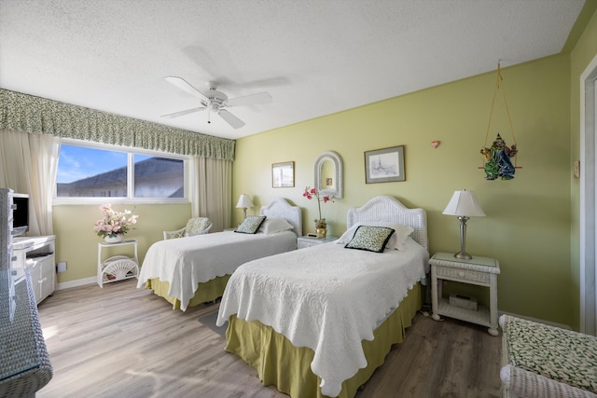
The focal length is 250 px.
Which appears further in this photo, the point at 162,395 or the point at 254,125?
the point at 254,125

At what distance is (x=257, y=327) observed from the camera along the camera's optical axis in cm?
188

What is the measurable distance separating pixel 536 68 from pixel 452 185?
129 centimetres

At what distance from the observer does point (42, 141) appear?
3207 mm

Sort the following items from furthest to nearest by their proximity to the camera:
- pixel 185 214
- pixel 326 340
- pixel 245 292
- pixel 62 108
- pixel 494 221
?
1. pixel 185 214
2. pixel 62 108
3. pixel 494 221
4. pixel 245 292
5. pixel 326 340

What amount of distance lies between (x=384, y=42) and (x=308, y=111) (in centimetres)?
170

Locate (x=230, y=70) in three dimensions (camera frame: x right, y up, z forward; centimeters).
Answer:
(-66, 126, 242)

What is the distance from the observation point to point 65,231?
3.46 meters

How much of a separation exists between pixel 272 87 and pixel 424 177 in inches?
81.9

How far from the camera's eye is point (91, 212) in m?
3.70

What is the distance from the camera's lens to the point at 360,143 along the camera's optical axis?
3.50 metres

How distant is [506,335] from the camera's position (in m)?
1.41

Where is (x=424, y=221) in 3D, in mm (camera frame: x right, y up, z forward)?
(1456, -258, 2846)

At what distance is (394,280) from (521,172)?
1.73 meters

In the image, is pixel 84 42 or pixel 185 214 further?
pixel 185 214

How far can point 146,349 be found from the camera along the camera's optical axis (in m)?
2.11

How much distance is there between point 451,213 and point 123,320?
352 centimetres

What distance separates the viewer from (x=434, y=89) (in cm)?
288

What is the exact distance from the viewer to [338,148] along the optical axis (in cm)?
373

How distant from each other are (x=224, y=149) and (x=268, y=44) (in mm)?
3371

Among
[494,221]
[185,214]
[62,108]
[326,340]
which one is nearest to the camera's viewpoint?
[326,340]

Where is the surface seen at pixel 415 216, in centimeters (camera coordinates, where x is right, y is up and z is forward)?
(138, -21, 291)
